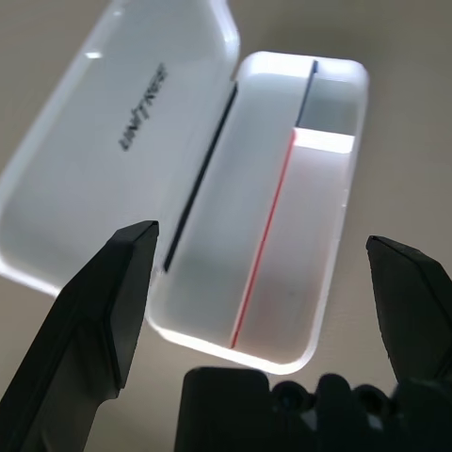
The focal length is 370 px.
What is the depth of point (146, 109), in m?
0.188
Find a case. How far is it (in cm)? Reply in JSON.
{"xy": [147, 132], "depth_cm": 19.0}
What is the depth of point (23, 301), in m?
0.222
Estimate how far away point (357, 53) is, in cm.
26.9
